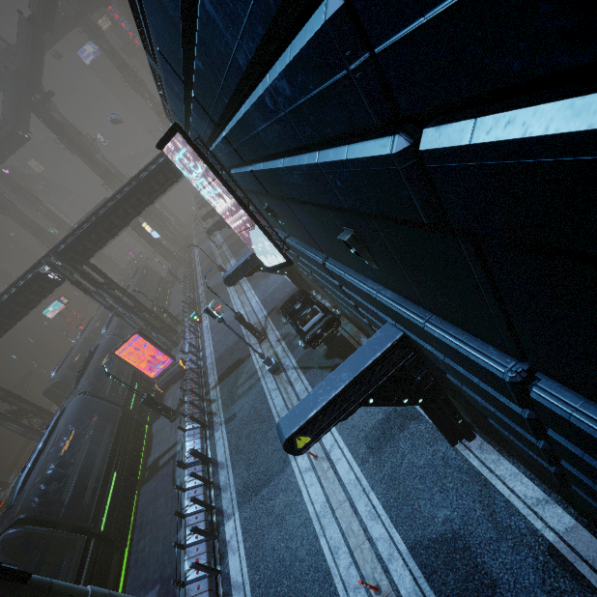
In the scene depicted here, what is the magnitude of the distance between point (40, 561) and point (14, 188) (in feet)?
240

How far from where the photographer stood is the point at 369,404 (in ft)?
23.9

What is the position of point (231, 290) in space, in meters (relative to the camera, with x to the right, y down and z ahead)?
(-6.60, -0.78, 30.44)

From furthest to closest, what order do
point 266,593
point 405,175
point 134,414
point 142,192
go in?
point 142,192 > point 134,414 > point 266,593 > point 405,175

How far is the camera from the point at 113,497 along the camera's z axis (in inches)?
614

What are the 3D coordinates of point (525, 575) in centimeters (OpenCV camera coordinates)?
(485, 593, 654)

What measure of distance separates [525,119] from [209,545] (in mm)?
15049

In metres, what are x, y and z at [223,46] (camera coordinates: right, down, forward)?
(-0.83, -2.79, 3.46)

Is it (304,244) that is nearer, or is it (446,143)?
(446,143)

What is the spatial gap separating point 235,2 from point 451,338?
4.63m

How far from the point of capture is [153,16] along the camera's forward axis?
4834 millimetres

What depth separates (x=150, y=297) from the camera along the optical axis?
39.9 m

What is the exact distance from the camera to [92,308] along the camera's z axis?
74.9m

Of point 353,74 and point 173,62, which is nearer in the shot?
point 353,74

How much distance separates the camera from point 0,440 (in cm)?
3777

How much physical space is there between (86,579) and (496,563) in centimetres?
1473

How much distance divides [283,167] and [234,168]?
5814mm

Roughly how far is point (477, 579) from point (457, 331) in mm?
6509

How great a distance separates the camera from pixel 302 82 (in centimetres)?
265

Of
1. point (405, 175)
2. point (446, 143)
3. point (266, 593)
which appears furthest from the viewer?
point (266, 593)

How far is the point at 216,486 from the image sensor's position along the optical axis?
13.7 metres

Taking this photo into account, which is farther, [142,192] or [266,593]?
[142,192]

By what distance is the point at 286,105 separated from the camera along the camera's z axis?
10.6 feet
